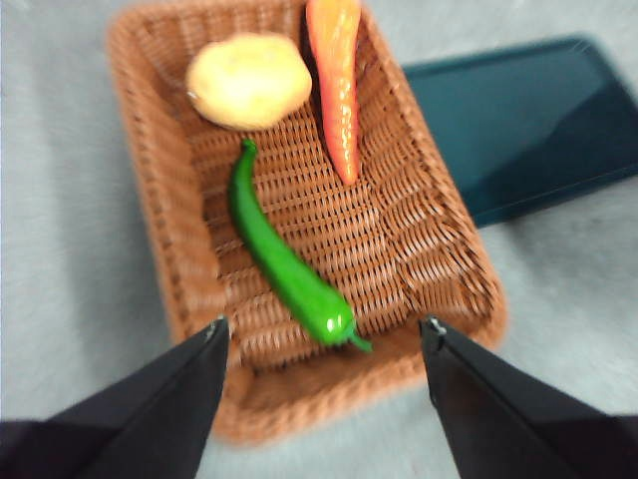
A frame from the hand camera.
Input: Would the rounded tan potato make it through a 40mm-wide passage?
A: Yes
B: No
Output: B
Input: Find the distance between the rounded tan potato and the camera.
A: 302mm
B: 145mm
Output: A
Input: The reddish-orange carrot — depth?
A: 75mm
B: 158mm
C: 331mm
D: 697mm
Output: C
